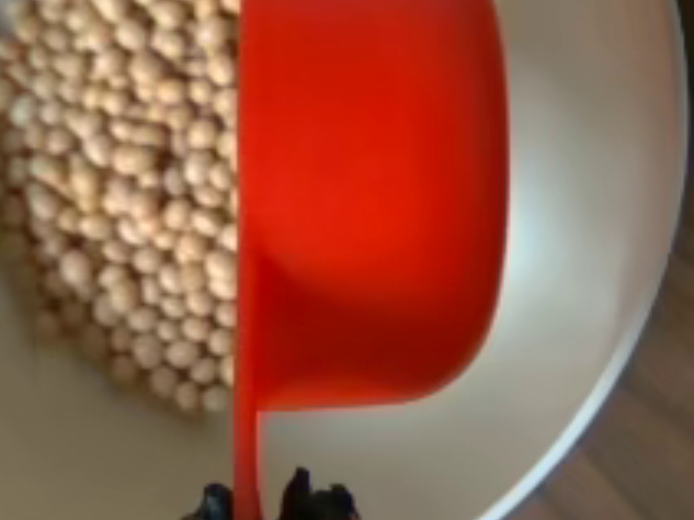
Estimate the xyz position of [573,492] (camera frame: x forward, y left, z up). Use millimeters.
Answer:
(268, -54, -56)

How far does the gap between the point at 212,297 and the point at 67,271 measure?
33 mm

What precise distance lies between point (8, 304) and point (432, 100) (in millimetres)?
162

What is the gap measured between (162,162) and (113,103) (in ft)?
0.06

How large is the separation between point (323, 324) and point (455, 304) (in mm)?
12

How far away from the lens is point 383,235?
0.10 metres

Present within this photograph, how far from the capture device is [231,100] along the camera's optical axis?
0.22 meters

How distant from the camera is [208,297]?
0.752 ft

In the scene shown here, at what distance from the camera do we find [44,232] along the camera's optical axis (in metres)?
0.23

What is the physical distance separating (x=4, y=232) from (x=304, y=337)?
0.16 meters

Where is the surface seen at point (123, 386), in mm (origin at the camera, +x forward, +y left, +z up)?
(234, 50, -28)

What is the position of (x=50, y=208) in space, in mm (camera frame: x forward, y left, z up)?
(231, 66, 11)

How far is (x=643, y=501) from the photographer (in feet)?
0.87

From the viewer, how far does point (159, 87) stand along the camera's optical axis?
224mm

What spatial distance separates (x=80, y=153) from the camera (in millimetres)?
232

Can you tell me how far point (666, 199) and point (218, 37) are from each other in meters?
0.10

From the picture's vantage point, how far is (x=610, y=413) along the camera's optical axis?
0.872 feet

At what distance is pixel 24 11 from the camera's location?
22.8 centimetres
